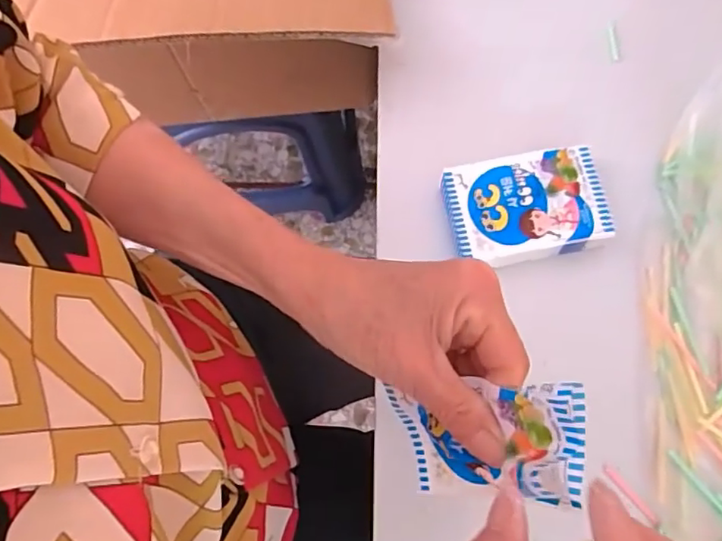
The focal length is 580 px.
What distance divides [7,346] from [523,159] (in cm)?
33.0

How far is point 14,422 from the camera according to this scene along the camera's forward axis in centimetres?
19.9

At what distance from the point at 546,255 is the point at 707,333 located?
0.385 ft

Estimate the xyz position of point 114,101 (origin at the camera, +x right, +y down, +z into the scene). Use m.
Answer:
(-0.136, -0.093, 0.319)

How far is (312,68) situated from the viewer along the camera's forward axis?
2.017 feet

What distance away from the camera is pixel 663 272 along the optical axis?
0.40 m

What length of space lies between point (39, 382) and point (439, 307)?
15.8cm

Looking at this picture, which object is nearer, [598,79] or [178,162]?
[178,162]

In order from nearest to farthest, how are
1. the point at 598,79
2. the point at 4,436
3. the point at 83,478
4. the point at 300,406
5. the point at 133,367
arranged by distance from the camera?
the point at 4,436, the point at 83,478, the point at 133,367, the point at 598,79, the point at 300,406

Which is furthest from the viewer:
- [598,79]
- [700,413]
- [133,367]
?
[598,79]

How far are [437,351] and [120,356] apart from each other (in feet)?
0.44

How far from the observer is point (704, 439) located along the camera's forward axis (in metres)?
0.37

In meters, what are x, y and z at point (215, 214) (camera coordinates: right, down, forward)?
(-0.071, -0.028, 0.283)

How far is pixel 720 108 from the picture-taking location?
360mm

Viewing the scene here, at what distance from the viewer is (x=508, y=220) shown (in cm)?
39.5

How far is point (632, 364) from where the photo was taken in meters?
0.39

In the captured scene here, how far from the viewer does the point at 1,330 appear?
0.676 ft

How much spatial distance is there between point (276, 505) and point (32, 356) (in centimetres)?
25.0

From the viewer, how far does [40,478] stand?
20.0cm

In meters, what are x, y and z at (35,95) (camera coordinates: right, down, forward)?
(-0.160, -0.086, 0.284)

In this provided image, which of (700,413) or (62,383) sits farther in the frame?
(700,413)

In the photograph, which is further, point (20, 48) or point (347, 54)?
point (347, 54)

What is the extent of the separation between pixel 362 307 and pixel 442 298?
0.04 meters
